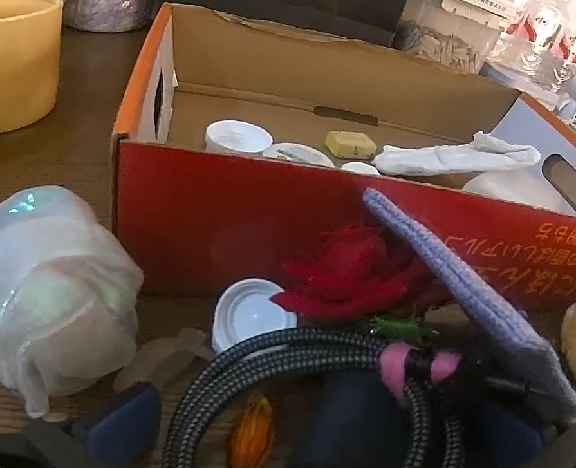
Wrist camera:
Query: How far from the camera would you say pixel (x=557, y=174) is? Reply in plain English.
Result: Maybe 355 millimeters.
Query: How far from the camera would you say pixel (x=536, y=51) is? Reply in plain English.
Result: Maybe 587 millimeters.
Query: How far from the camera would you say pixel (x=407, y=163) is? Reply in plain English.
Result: Maybe 318 millimeters.
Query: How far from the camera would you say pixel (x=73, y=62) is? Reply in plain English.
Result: Maybe 386 millimeters.
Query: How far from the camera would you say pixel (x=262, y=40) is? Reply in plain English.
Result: Maybe 354 millimeters.
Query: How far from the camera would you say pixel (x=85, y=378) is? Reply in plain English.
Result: Maybe 125 millimeters.
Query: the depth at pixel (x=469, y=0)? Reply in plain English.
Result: Pixel (x=469, y=0) sits about 438 millimeters away.
